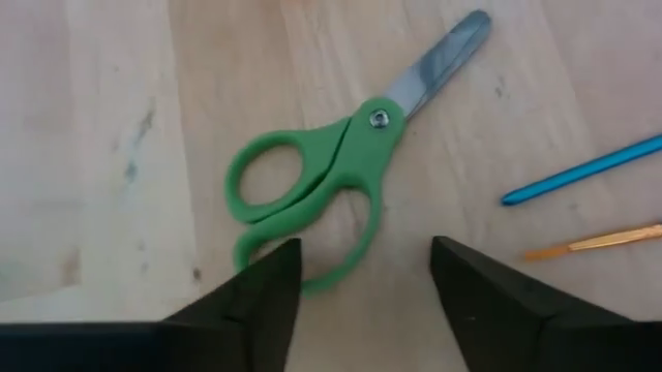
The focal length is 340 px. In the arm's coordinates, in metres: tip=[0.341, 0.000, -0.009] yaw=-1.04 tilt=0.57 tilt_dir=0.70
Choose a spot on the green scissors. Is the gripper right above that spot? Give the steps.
Green scissors: at (330, 191)
Going straight down, the gripper lands at: (364, 247)
Offset right in the image ~ -0.010 m
Offset up in the image ~ 0.018 m
Image right, in the arm's axes = (cos(yaw), sin(yaw)) = (cos(-1.04), sin(-1.04)) = (0.506, -0.862)
Image up, in the arm's axes = (-sin(yaw), cos(yaw)) = (0.862, 0.506)
Move = offset right * image right + offset up * image up = -0.010 * (0.506, -0.862) + 0.018 * (0.862, 0.506) = (0.010, 0.018) m
Goal = tip + move = (0.341, 0.000) + (0.010, 0.018) = (0.351, 0.018) m
Length of the move = sqrt(0.010**2 + 0.018**2) = 0.021 m
Lined up (within 0.02 m)? 0.021 >= 0.02, so no
